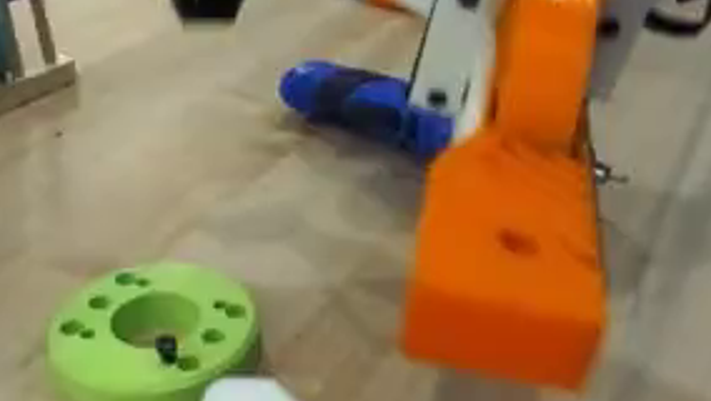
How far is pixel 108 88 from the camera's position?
25.35 inches

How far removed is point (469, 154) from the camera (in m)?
0.212

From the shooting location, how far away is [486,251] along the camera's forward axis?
0.179m

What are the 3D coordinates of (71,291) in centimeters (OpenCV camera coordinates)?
(-13.6, 4.5, 45.6)

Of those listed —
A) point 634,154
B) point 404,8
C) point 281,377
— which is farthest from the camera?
point 404,8

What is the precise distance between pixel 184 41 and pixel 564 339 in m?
0.593

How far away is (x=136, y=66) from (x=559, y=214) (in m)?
0.529

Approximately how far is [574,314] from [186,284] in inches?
11.43

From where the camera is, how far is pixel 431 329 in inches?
6.79

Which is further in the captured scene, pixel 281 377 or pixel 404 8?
pixel 404 8

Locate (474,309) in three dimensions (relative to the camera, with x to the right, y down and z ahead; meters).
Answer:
(0.022, 0.020, 0.169)

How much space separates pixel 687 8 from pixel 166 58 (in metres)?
0.457

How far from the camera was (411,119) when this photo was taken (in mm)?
546

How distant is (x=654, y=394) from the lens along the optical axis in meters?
0.396

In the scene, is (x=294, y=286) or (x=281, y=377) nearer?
(x=281, y=377)

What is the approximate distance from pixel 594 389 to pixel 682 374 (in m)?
0.045

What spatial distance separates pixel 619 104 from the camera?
25.42 inches

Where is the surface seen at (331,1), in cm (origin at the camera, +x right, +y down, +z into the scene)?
(-1.8, -16.9, 79.9)

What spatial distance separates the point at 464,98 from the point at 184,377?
0.553 ft

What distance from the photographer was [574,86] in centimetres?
21.8

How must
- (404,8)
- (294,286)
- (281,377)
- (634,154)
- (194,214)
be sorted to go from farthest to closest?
(404,8)
(634,154)
(194,214)
(294,286)
(281,377)

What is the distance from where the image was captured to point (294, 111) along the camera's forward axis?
0.624 m

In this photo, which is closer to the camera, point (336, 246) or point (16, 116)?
point (336, 246)
